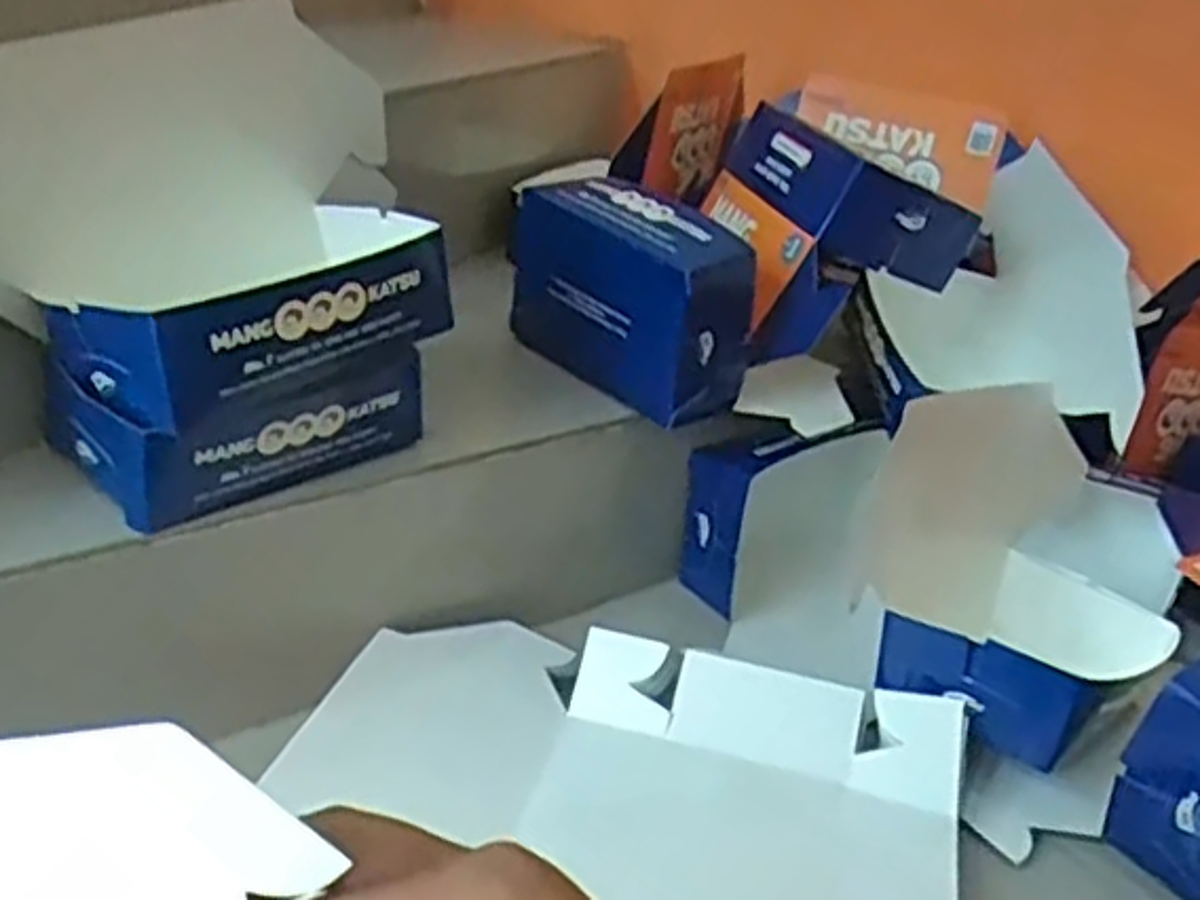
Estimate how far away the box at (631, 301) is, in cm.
78.0
